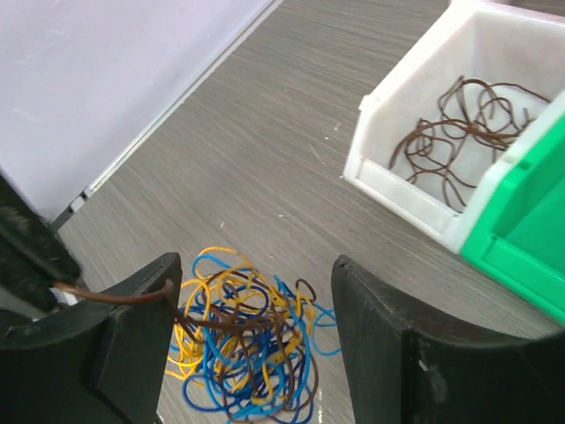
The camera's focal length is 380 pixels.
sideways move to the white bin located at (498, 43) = 20.1cm right
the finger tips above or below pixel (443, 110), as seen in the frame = below
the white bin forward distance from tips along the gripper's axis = 22.9cm
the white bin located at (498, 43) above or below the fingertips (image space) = above
